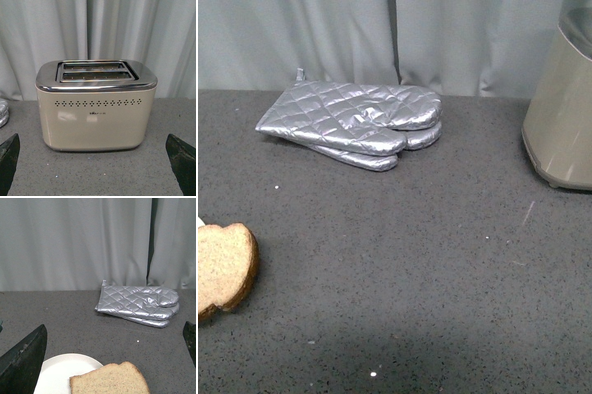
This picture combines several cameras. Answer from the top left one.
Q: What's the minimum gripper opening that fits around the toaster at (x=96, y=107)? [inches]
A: Around 9.2 in
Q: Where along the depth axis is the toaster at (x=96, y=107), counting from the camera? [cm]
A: Around 35.1 cm
